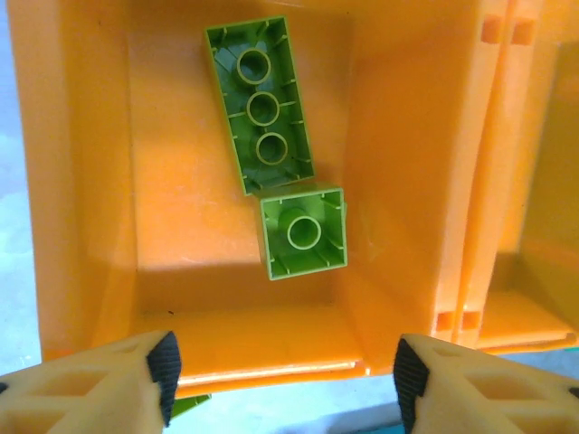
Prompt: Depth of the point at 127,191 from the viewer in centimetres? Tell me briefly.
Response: About 14.2 centimetres.

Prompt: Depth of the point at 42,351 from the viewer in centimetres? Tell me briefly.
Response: About 8.7 centimetres.

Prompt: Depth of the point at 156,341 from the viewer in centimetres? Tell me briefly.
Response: About 8.2 centimetres.

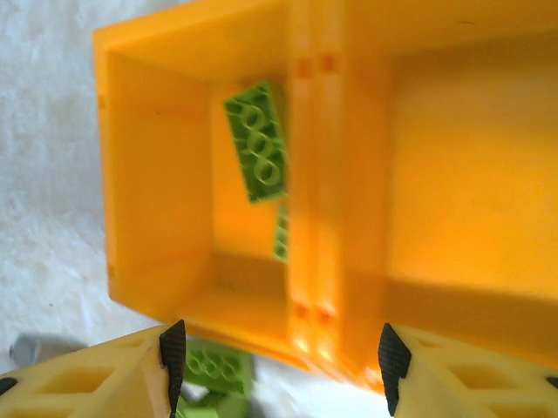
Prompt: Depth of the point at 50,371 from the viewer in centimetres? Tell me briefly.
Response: About 6.6 centimetres.

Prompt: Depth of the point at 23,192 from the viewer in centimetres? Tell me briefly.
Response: About 37.6 centimetres.

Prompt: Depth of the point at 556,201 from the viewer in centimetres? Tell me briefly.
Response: About 14.8 centimetres.

